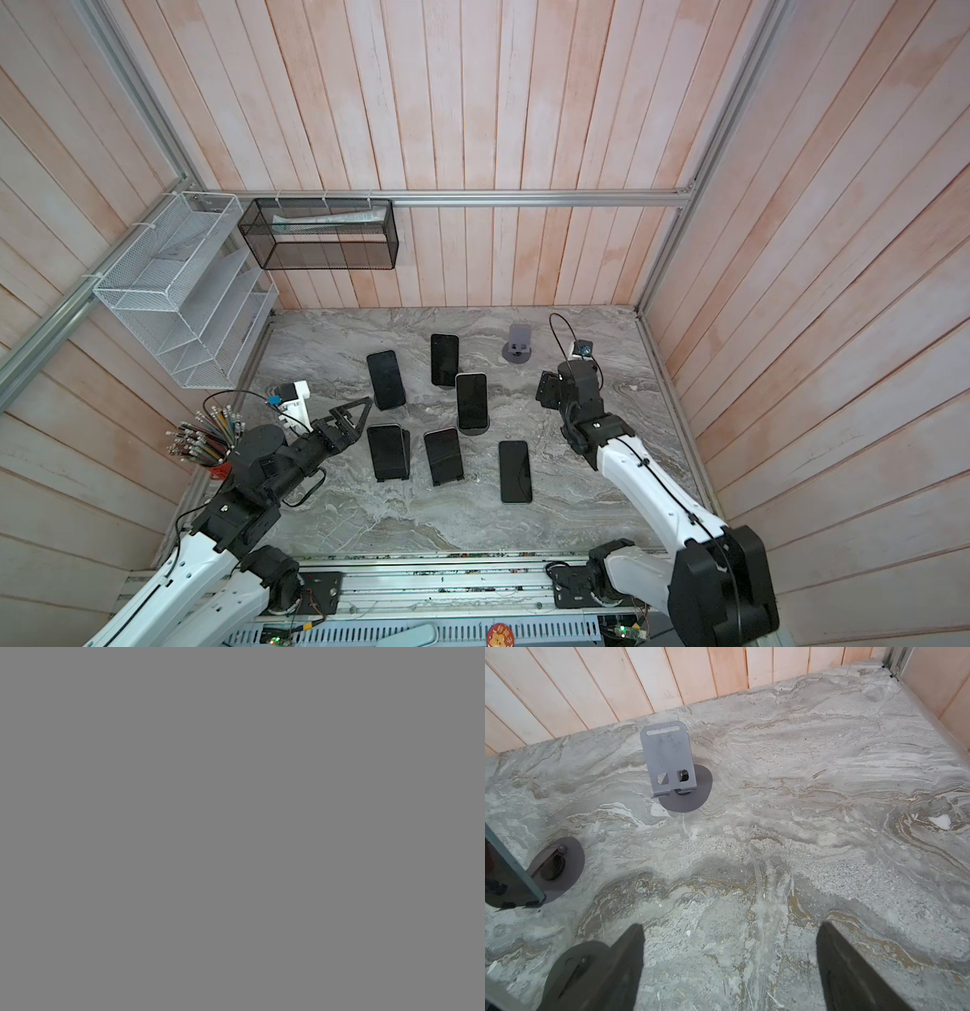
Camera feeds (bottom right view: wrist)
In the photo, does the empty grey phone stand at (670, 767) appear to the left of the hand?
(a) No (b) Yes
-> b
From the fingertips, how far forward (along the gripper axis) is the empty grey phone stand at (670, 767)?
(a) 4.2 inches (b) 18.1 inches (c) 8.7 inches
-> c
